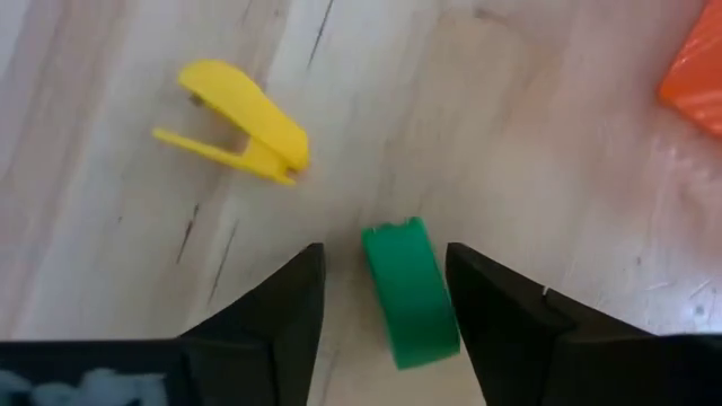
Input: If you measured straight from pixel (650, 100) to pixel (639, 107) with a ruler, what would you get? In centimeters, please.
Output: Best guess: 0.5 cm.
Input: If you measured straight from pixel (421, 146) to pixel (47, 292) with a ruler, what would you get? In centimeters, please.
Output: Best guess: 11.6 cm.
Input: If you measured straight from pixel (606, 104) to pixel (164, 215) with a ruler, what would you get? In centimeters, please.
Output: Best guess: 14.4 cm.
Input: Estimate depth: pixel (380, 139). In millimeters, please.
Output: I'd estimate 113 mm.
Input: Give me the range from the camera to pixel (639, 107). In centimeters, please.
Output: Estimated at 12.1 cm.
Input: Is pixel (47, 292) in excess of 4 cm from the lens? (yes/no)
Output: yes
